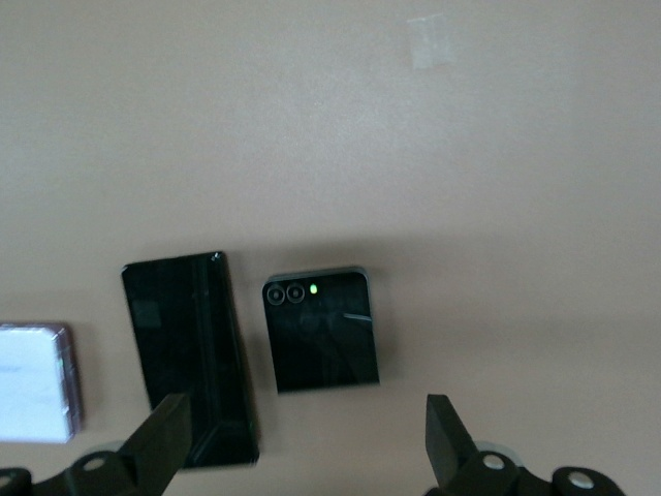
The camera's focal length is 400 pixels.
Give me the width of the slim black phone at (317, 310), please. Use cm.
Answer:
~7.1cm.
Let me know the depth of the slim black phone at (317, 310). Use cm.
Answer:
~27.0cm.
